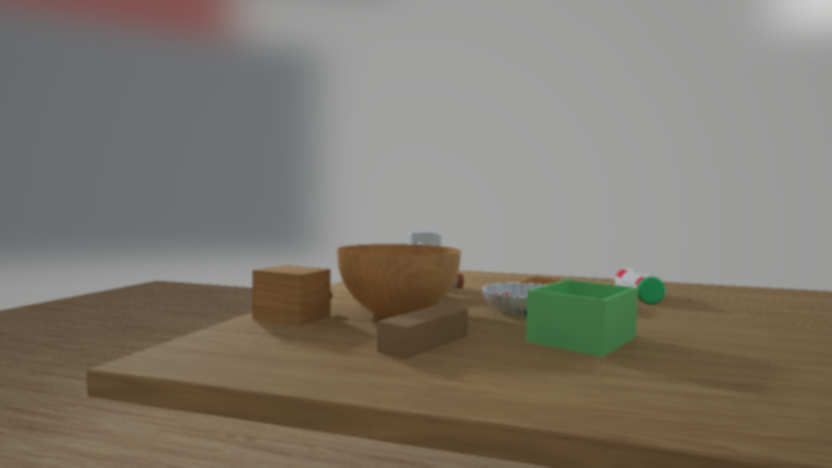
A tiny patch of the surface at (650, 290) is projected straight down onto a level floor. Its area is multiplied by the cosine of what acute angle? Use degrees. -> 90
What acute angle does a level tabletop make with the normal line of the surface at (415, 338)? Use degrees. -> 0
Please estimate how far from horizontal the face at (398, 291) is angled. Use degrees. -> 62
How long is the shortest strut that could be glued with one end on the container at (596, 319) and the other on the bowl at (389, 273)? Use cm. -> 13
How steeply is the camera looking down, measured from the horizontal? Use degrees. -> 4
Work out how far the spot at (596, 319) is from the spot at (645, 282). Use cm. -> 39
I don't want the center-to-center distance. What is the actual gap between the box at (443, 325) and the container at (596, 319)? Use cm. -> 8
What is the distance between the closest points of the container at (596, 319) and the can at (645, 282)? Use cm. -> 25
